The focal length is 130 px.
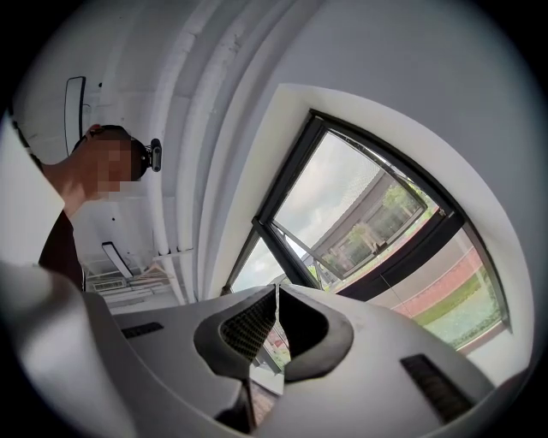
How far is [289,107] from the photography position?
54.3 cm

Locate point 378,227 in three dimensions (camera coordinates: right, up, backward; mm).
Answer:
(661, -40, -698)

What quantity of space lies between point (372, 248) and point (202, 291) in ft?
8.490

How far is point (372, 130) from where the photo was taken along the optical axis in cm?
38.6

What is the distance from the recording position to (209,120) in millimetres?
586

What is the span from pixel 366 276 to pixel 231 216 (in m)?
0.892

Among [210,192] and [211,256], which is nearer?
[210,192]

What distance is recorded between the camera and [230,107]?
57.5 centimetres

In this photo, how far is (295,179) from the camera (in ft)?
2.697

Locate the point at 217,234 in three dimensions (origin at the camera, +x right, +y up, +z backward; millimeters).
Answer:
(-497, -114, -1059)

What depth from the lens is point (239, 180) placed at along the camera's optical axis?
28.44 inches

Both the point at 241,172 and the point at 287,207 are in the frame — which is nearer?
the point at 241,172

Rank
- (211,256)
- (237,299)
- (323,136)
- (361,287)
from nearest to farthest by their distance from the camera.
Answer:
(237,299) → (361,287) → (323,136) → (211,256)

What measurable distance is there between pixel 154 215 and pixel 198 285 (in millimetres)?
1601

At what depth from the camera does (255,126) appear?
0.576m

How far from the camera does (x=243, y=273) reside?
5.478 ft

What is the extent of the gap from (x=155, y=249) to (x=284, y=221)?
123.5 cm

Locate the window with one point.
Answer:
(368, 214)
